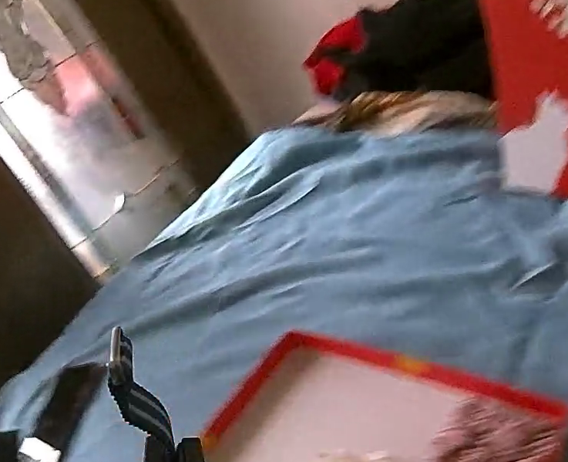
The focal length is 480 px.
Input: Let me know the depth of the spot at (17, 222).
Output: 89.1 centimetres.
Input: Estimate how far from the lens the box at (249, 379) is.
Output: 40.4 centimetres.
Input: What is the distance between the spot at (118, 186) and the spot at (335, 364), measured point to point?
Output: 83.6 centimetres.
